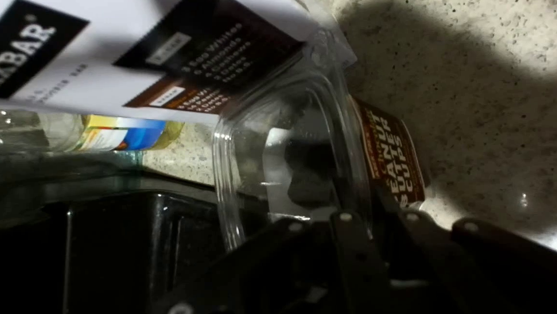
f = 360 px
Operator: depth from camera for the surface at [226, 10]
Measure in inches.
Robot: 6.5 in
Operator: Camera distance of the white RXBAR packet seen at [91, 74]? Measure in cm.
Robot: 16.5 cm
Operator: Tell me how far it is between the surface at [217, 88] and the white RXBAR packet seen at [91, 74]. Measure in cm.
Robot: 8.5 cm
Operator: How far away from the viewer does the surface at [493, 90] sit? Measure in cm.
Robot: 27.6 cm
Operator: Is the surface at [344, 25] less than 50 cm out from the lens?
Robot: Yep
